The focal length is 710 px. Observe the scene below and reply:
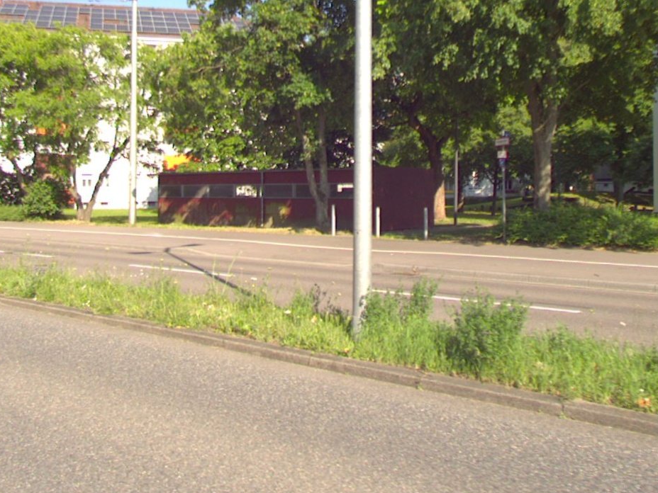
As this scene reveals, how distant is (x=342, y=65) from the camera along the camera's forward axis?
74.4 feet

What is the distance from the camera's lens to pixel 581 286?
1176 centimetres

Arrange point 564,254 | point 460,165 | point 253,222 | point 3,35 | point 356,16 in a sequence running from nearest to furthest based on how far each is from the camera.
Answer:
point 356,16
point 564,254
point 253,222
point 3,35
point 460,165

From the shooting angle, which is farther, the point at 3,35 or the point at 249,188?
the point at 3,35

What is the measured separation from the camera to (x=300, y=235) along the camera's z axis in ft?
70.2

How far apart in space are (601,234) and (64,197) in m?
23.9

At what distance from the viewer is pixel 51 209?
102ft

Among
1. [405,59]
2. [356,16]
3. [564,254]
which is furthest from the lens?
[405,59]

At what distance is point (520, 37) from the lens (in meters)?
15.9

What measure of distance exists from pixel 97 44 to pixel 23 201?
42.8 feet

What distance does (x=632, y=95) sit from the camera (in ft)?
66.0

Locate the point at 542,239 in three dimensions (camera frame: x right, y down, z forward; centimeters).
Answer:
(514, -21, 1768)

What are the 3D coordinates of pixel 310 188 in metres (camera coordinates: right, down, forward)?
(-0.72, -2.09, 25.90)

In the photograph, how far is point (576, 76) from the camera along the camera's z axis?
19.8m

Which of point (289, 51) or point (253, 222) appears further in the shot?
point (253, 222)

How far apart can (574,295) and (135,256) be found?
10.4 meters

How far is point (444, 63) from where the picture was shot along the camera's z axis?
1721 centimetres

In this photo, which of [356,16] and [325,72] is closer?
[356,16]

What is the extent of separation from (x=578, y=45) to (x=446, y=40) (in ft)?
9.99

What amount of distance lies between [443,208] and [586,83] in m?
16.3

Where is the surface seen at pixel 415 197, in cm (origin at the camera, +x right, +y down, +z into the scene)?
(330, -184, 2730)

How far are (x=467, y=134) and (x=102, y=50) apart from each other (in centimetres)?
1625

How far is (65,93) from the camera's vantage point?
2782cm
